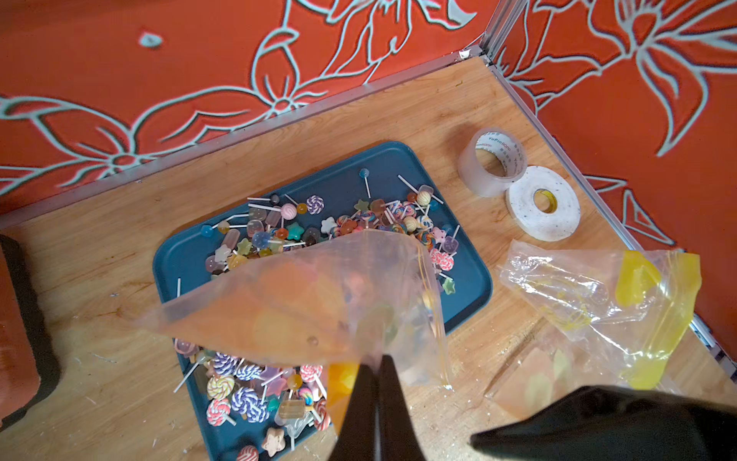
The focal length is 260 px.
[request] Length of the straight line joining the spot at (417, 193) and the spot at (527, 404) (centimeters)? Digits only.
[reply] 29.4
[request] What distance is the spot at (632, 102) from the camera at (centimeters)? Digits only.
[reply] 41.3
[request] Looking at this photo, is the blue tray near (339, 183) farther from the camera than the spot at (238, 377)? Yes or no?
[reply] Yes
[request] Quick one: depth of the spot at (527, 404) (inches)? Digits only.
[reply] 12.9
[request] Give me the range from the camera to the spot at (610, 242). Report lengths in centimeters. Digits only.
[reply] 42.1
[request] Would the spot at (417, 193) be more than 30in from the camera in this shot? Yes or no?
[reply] No
